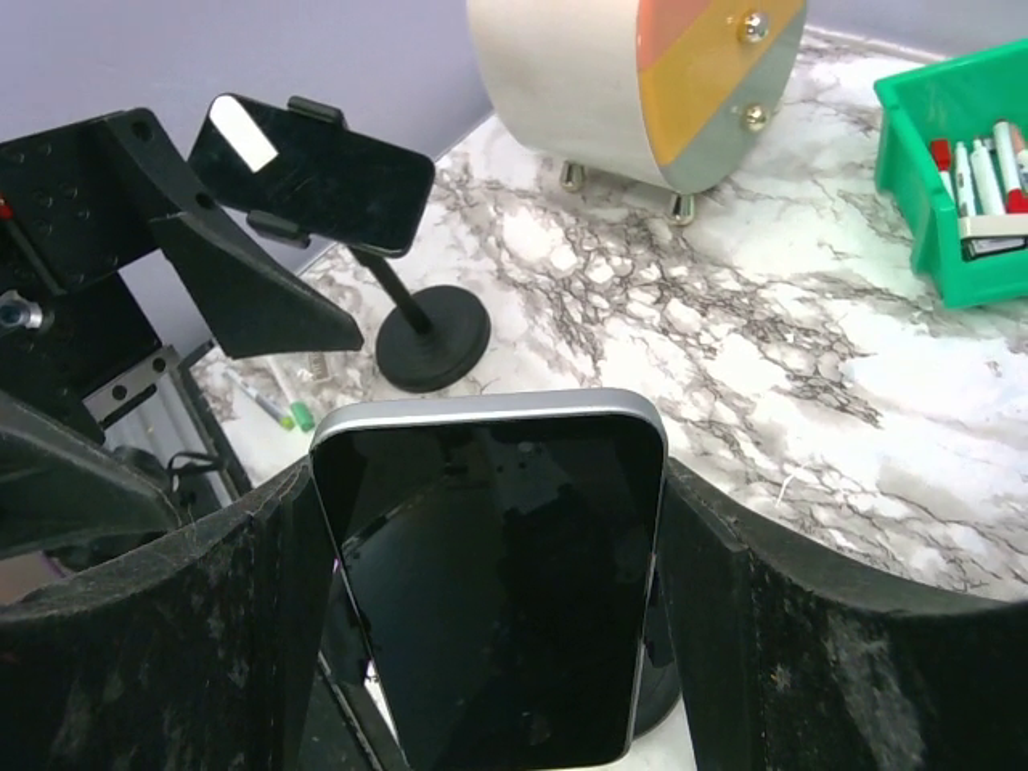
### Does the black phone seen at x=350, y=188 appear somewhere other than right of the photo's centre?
yes

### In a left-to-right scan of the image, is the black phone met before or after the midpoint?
before

